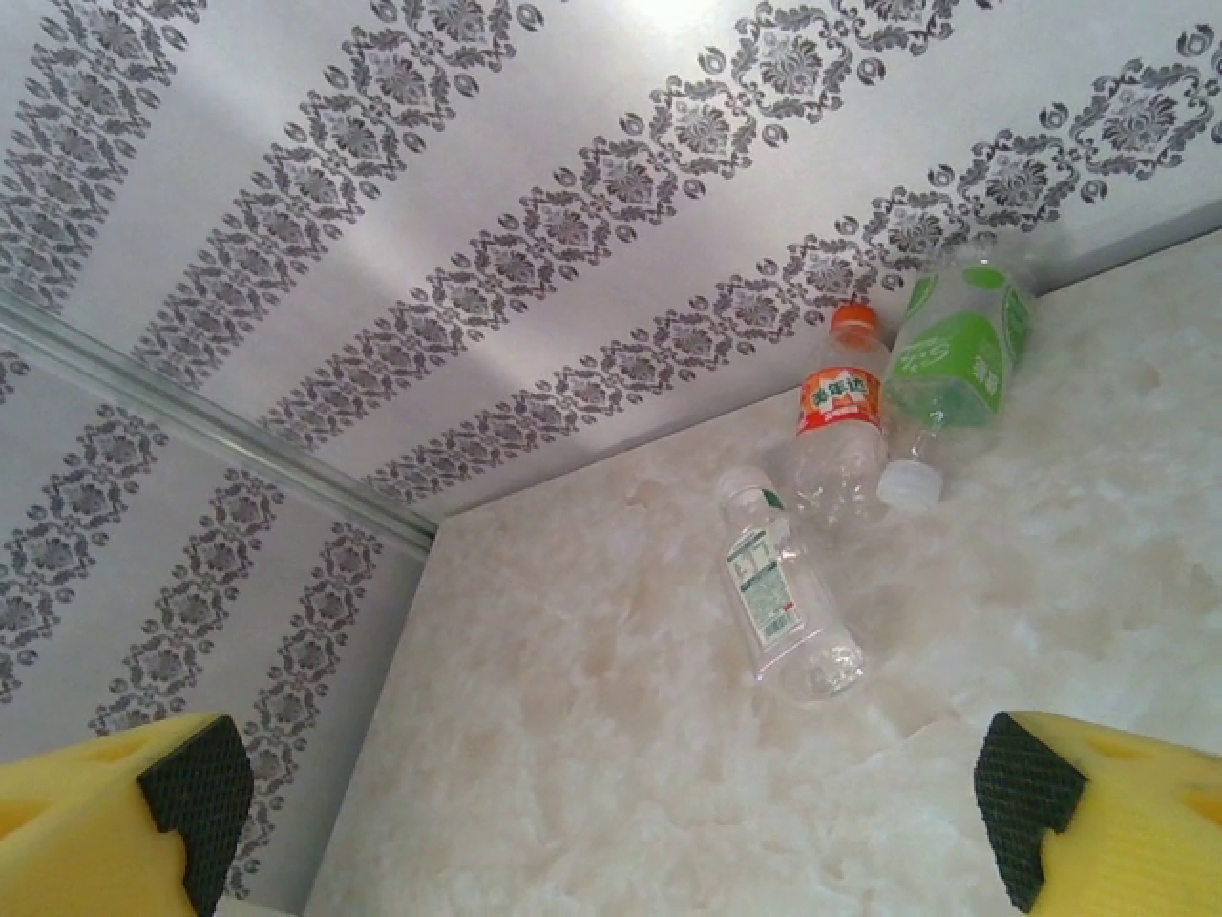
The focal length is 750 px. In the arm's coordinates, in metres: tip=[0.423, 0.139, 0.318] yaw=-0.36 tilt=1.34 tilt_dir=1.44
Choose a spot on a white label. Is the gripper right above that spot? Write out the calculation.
White label: pixel (753, 558)
Spot straight below the gripper: below the image
Error right in the image ~ -0.118 m
Error up in the image ~ 0.231 m
Image right, in the arm's axes = (cos(yaw), sin(yaw)) = (cos(-0.36), sin(-0.36)) = (0.936, -0.352)
Image up, in the arm's axes = (-sin(yaw), cos(yaw)) = (0.352, 0.936)
Move = error right * image right + error up * image up = -0.118 * (0.936, -0.352) + 0.231 * (0.352, 0.936) = (-0.029, 0.258) m
New position = tip + move = (0.423, 0.139) + (-0.029, 0.258) = (0.394, 0.397) m
Distance to move = sqrt((-0.029)**2 + 0.258**2) = 0.260 m
Lined up (within 0.02 m)? 0.260 >= 0.02, so no
